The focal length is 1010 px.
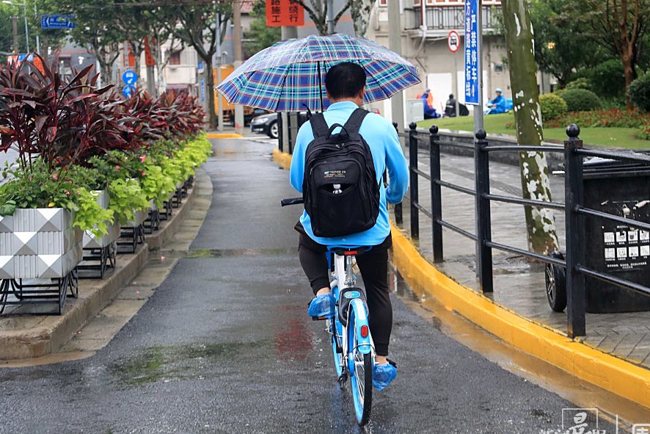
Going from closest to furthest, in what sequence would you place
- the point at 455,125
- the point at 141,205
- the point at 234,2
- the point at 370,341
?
the point at 370,341, the point at 141,205, the point at 455,125, the point at 234,2

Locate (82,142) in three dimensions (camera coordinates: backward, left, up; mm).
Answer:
(-8546, 2043, 624)

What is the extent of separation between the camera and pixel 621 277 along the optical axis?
7.08 metres

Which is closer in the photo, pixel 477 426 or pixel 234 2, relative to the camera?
pixel 477 426

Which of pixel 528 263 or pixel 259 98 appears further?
pixel 528 263

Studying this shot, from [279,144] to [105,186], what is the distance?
2113 cm

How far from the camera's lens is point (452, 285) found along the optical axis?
343 inches

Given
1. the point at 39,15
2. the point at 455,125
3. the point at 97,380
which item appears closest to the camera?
the point at 97,380

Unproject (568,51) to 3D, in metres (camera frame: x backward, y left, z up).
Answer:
(-30.72, -7.39, 5.02)

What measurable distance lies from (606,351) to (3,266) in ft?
13.7

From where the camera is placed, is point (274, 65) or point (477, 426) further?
point (274, 65)

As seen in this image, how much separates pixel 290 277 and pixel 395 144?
4987 mm

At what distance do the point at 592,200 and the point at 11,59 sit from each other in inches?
186

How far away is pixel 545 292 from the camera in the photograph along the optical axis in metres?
8.19

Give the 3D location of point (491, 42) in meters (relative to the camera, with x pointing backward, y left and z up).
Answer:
(-51.33, -8.47, 8.86)

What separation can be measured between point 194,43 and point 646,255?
45555 millimetres

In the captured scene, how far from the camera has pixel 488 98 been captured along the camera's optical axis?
5194cm

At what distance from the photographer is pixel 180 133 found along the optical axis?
1691 cm

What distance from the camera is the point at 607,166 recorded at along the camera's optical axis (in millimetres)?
7048

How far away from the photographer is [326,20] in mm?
22062

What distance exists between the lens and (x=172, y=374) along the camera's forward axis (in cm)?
634

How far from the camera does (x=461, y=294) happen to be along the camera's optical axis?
27.2 feet

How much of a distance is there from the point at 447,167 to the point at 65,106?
703cm
